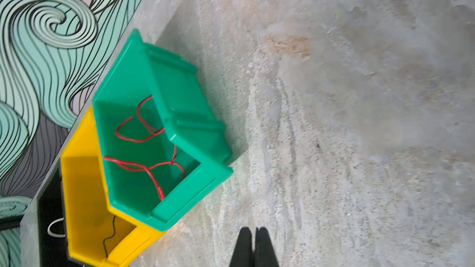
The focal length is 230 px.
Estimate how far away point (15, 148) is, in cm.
57.3
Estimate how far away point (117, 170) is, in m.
0.25
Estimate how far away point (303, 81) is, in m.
0.22
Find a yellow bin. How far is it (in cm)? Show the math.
Position in the image: (108, 252)
Edge pixels: (63, 152), (129, 264)
Size in the image = √((129 - 63)² + (264 - 152)²) = 130 px
Actual size ≈ 18.2 cm
Depth = focal length · actual size / size in the image = 230 · 18.2 / 130 = 32.2 cm
